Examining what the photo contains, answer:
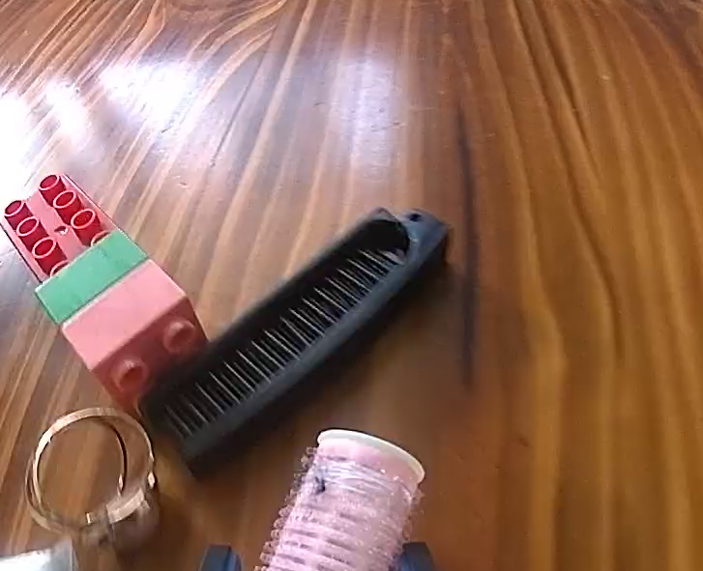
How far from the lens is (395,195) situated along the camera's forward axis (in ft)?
0.690

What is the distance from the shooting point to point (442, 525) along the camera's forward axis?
138mm

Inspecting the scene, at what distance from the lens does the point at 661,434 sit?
0.493 feet

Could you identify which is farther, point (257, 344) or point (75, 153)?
point (75, 153)

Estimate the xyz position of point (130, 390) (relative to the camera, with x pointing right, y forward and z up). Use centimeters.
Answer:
(-5.6, 14.1, -2.5)

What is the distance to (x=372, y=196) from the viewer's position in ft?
0.690

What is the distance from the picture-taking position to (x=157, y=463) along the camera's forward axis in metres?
0.151

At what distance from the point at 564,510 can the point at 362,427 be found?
0.058 meters

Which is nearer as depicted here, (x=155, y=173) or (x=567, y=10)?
(x=155, y=173)

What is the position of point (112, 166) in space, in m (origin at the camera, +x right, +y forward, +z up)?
(-0.098, 0.234, 0.053)

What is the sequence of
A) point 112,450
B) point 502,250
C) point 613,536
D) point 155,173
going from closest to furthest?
point 613,536 < point 112,450 < point 502,250 < point 155,173

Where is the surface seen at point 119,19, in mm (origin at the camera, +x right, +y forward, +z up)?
(-140, 333, 176)

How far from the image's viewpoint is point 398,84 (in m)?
0.256

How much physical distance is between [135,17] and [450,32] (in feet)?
0.622

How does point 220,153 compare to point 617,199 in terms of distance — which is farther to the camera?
point 220,153

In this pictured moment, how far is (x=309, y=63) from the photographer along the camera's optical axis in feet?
0.890

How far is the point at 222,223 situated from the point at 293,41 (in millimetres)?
134

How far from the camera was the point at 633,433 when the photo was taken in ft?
0.494

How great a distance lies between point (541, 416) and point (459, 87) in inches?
6.24

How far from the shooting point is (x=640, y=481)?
142mm

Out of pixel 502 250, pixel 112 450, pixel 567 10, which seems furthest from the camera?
pixel 567 10

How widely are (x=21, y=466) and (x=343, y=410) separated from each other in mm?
98

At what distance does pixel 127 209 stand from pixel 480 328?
0.137m
